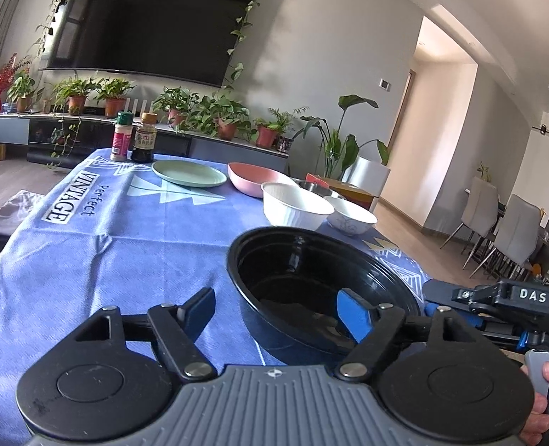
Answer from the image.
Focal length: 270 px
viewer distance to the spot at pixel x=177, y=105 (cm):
137.3
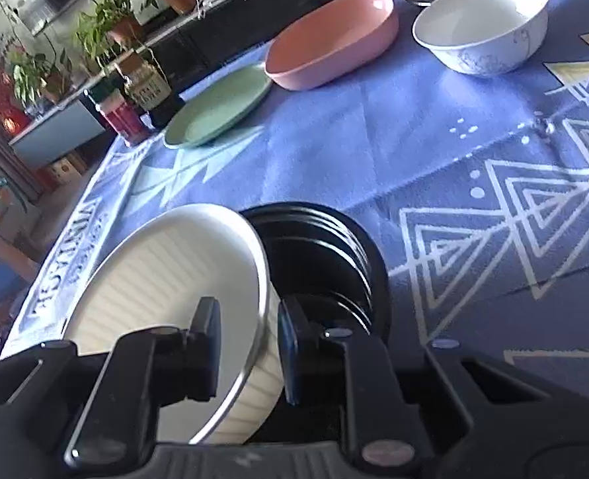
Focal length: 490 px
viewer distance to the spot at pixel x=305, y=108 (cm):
36.4
